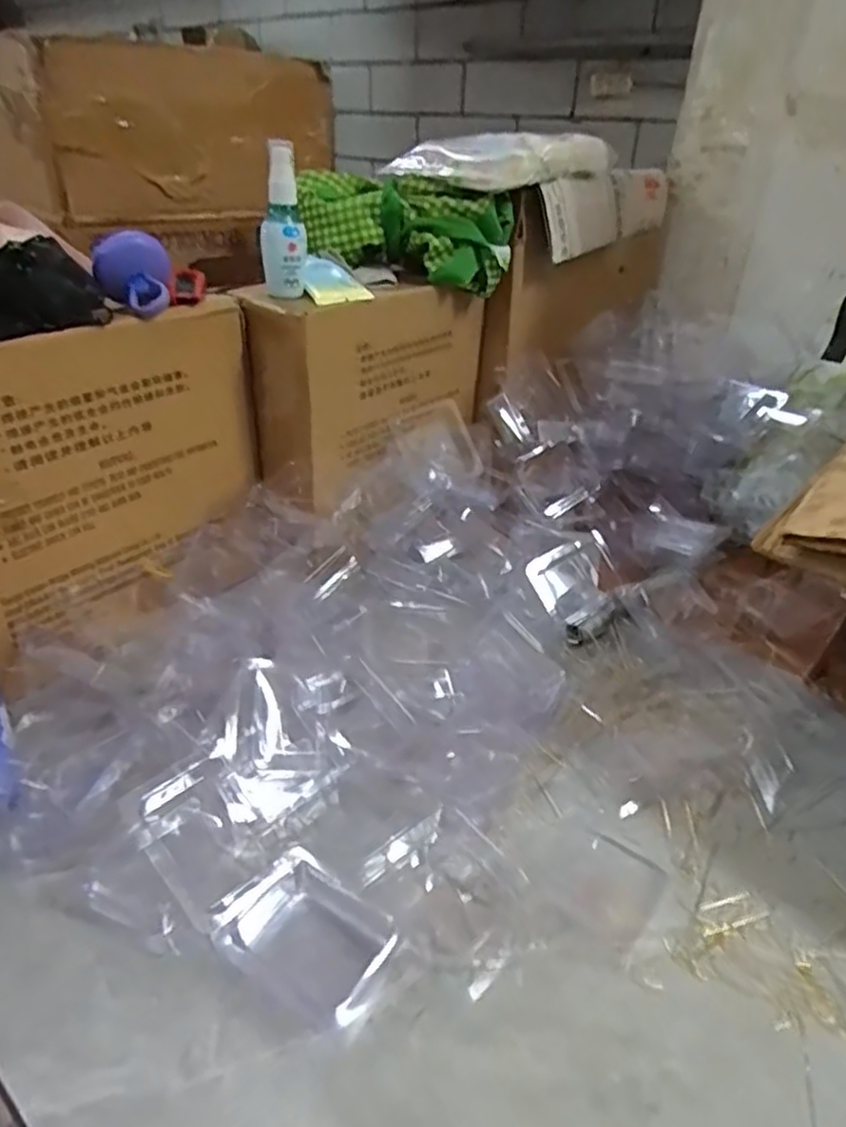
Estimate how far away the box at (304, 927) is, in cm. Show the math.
Opposite edges: (226, 897), (365, 1010)
Real size ~ 10.1 cm
Apparent size = sqrt((365 - 226)**2 + (1010 - 897)**2) = 179 px
Focal length ~ 710 px
Depth = focal length * real size / apparent size = 710 * 10.1 / 179 = 40.1 cm
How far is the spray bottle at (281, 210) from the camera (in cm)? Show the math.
Opposite edges: (284, 140), (283, 299)
Real size ~ 13.7 cm
Apparent size = sqrt((284 - 283)**2 + (299 - 140)**2) = 159 px
Depth = focal length * real size / apparent size = 710 * 13.7 / 159 = 61.2 cm
